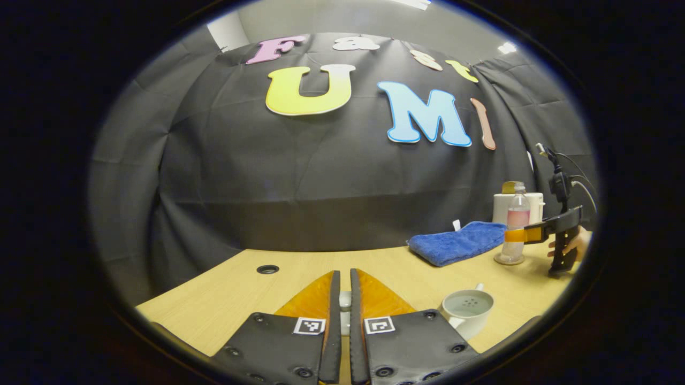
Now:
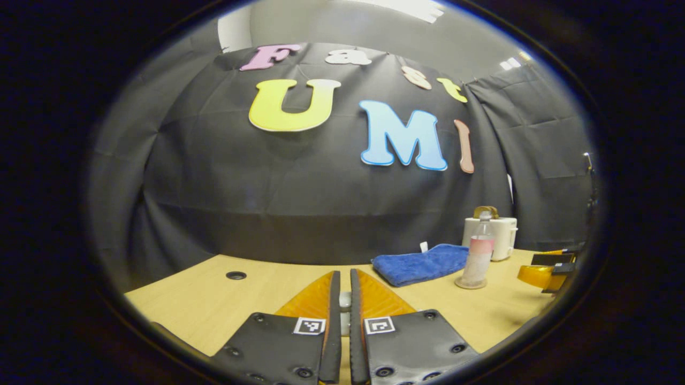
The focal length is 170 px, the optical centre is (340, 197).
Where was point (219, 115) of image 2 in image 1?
[232, 107]
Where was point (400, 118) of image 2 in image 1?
[419, 97]
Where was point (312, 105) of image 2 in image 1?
[330, 88]
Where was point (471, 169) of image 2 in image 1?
[493, 145]
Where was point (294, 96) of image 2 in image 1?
[310, 81]
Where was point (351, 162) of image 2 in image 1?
[378, 141]
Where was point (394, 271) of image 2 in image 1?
[434, 250]
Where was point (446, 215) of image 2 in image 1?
[475, 192]
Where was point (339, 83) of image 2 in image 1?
[353, 67]
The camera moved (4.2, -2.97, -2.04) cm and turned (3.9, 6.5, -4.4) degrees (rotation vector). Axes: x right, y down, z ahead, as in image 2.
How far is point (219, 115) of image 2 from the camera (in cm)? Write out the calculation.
In image 1: (232, 107)
Lens distortion: too large to triangulate
Depth by eye ≈ 49.0 cm
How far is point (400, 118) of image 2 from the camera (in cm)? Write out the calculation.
In image 1: (419, 97)
Lens distortion: too large to triangulate
Depth by eye ≈ 62.9 cm
